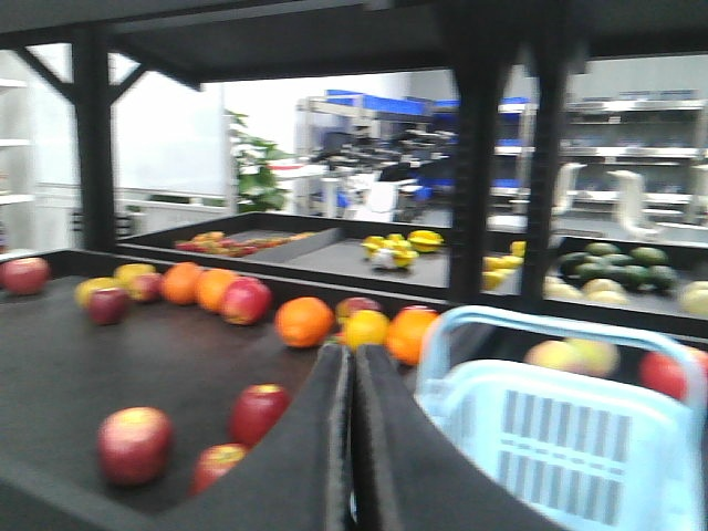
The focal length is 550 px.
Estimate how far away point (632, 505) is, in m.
0.476
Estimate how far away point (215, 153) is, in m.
2.088
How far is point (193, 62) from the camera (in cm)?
164.9
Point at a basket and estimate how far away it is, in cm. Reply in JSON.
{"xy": [601, 454], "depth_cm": 48.9}
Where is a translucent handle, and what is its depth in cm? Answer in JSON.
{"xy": [434, 367], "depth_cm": 44.2}
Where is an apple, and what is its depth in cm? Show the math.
Location: (136, 434)
Edge pixels: (135, 407), (135, 485)
Size in pixels = 485 - 407 = 78 px
Real size ≈ 7.8 cm
Distance = focal length · real size / size in pixels = 550 · 7.8 / 78 = 55.0 cm
